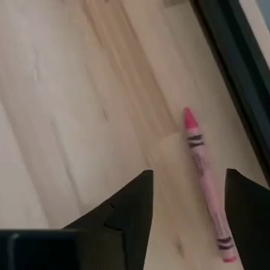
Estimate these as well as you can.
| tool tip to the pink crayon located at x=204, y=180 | 43 mm |
